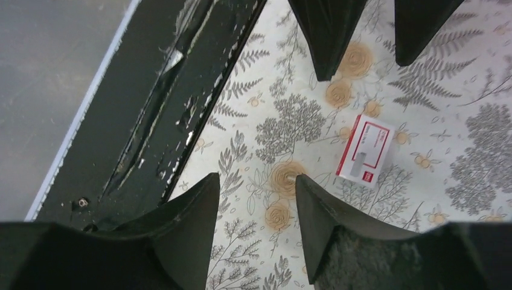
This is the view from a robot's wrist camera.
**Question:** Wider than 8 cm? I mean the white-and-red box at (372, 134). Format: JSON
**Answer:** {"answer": false}

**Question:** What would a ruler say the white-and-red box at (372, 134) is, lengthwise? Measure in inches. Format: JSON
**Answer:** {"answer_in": 2.7}

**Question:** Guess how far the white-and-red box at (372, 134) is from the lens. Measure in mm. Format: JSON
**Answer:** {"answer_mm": 267}

